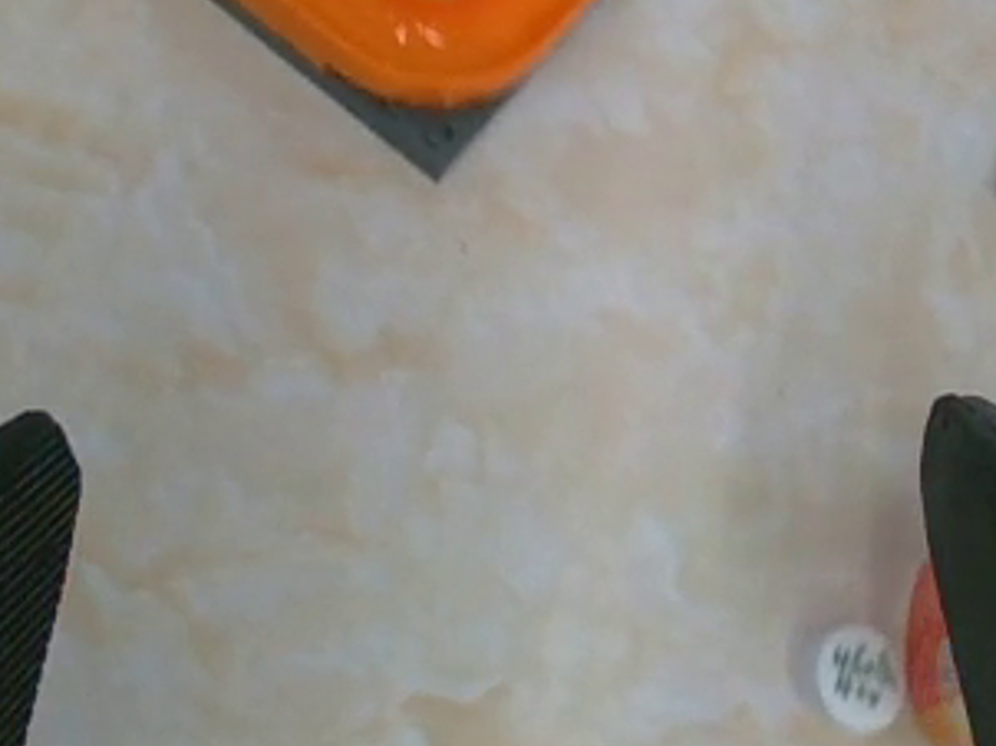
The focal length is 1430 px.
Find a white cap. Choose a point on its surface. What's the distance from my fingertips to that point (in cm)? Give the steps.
Where the fingertips would meet: pixel (501, 434), depth ≈ 14.9 cm
White cap: pixel (862, 675), depth ≈ 40.5 cm
Forward = object depth − fingertip depth = 40.5 − 14.9 = 25.6 cm
Right of the fingertips ≈ 10.3 cm
Down from the fingertips ≈ 10.2 cm
Total distance = √(forward² + right² + down²) = √(25.6² + 10.3² + 10.2²) = 29.4 cm
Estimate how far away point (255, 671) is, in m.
0.371
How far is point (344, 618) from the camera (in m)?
0.382
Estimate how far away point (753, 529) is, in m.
0.425
